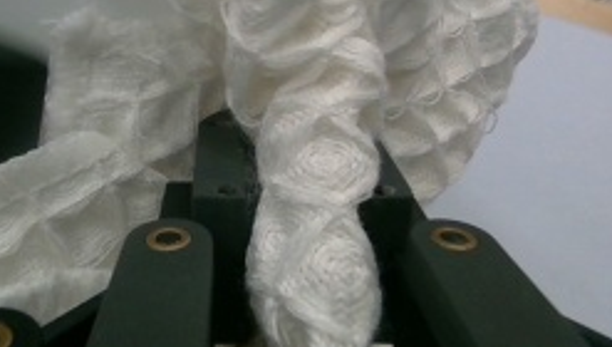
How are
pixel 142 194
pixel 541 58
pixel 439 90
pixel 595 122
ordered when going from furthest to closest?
1. pixel 541 58
2. pixel 595 122
3. pixel 439 90
4. pixel 142 194

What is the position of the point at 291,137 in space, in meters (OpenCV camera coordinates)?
(-0.002, -0.005, 0.080)

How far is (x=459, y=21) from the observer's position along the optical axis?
0.121 m

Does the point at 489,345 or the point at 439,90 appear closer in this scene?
the point at 489,345

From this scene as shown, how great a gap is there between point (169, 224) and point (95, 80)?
3.4cm

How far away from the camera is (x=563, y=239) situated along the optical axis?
10.49 inches

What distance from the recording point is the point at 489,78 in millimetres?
139

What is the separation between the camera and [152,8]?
0.090 meters

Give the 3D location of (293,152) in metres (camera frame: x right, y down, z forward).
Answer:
(-0.002, -0.003, 0.080)

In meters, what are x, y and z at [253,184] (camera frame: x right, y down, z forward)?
(-0.008, 0.002, 0.083)

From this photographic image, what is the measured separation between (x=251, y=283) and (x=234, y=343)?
12mm

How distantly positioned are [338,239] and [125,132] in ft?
0.149

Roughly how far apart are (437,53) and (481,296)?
6.7 centimetres

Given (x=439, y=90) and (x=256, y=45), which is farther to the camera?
(x=439, y=90)

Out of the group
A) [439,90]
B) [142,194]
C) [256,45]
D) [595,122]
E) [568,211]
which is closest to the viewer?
[256,45]

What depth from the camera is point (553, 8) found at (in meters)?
0.473

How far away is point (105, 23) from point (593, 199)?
265 millimetres

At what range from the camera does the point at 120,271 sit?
0.211 feet

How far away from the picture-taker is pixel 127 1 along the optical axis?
8.8cm

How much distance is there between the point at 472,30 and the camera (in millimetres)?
126

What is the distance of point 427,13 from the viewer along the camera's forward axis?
107mm

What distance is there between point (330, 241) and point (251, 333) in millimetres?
20

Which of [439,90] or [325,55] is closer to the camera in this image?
[325,55]
